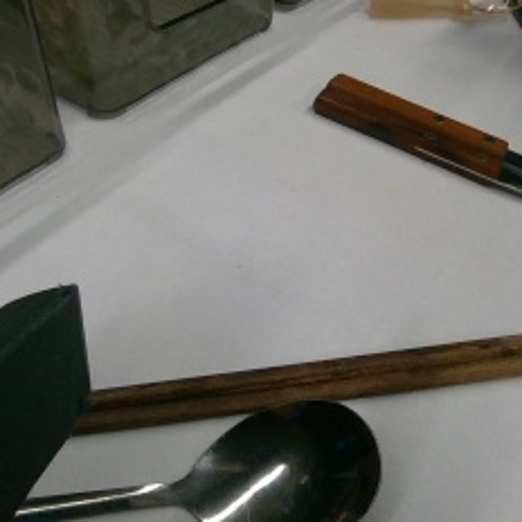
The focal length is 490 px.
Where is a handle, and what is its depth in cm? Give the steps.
Pixel: (462, 149)
Edges: (321, 91), (500, 164)
Size in the image = √((500 − 321)² + (164 − 91)²) = 193 px
Real size ≈ 9.6 cm
Distance = focal length × real size / size in the image = 490 × 9.6 / 193 = 24.4 cm
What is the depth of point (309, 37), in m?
0.314
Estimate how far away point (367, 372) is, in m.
0.158
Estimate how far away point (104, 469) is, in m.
0.133
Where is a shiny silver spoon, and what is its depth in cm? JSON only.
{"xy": [282, 482], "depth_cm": 12.7}
